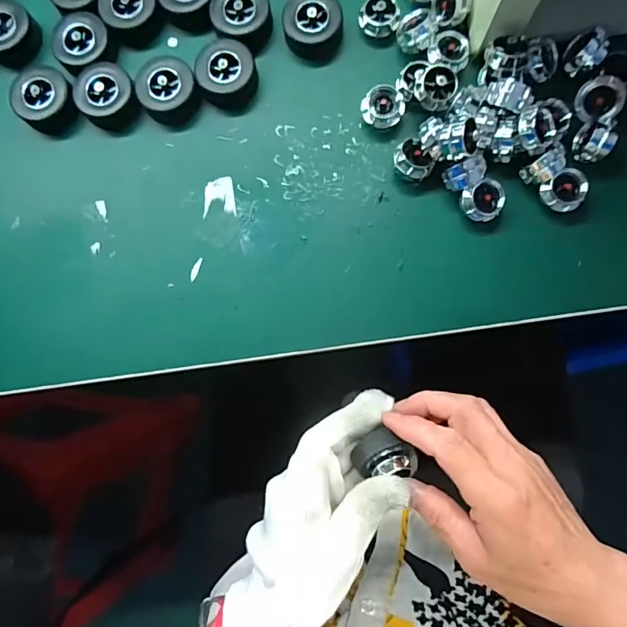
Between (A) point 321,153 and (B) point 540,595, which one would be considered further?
(A) point 321,153

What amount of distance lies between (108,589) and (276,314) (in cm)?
68.2

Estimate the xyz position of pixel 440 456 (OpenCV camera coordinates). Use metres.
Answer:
(0.069, 0.077, 0.243)

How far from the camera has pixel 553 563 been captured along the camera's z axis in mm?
219

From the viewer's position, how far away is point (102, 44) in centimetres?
30.3

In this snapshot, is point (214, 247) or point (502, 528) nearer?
point (502, 528)

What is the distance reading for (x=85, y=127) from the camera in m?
0.309

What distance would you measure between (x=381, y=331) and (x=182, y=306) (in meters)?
0.125

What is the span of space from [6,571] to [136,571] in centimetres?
29.0

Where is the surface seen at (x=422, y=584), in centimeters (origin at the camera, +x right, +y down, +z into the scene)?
(8.1, 20.2, 33.3)

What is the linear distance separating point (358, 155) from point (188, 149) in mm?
111

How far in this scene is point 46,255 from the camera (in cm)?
29.7

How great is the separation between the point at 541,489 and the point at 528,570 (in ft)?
0.129

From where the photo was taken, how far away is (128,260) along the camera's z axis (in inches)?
11.56

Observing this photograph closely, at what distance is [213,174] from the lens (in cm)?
29.4

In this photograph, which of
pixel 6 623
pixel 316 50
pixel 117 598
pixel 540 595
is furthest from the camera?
pixel 117 598

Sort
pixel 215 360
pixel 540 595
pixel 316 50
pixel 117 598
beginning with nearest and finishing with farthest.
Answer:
pixel 540 595 < pixel 215 360 < pixel 316 50 < pixel 117 598

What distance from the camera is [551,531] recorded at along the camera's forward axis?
0.223 meters

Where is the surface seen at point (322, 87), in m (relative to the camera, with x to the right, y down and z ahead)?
(0.006, -0.150, 0.303)

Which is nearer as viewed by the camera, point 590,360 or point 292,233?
point 292,233

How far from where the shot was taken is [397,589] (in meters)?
0.326

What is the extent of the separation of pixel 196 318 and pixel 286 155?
119 millimetres

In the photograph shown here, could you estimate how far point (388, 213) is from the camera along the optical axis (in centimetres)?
28.4
